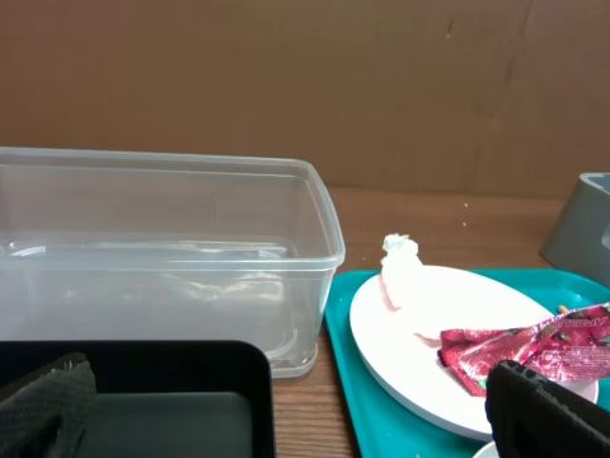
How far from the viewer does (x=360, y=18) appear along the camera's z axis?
53.1 centimetres

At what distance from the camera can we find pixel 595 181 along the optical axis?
0.471 meters

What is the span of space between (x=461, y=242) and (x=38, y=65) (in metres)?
0.587

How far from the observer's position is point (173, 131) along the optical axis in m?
0.580

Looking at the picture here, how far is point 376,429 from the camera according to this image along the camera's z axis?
0.269 meters

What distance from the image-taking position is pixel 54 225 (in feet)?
1.338

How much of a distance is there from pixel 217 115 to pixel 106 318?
378mm

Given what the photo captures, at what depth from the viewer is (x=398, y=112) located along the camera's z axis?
590 millimetres

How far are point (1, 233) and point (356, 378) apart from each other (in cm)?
36.3

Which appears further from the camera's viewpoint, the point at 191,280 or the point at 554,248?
the point at 554,248

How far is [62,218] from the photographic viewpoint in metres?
0.404

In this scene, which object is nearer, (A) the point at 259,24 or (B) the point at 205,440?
(B) the point at 205,440

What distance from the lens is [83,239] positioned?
1.364 ft

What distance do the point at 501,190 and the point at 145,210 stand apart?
20.97 inches

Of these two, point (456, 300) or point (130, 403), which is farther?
point (456, 300)

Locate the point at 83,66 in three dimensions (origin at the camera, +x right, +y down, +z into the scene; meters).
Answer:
(-0.293, -0.214, 0.532)

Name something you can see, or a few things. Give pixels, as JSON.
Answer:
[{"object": "clear tub", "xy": [113, 255]}]

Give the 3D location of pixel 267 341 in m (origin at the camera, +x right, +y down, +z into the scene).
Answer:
(-0.027, 0.079, 0.289)
